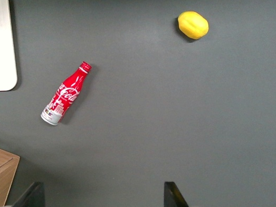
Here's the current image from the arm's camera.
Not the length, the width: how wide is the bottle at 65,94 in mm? 51 mm.
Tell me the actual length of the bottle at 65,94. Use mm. 189 mm.
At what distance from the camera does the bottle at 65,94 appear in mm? 522 mm.
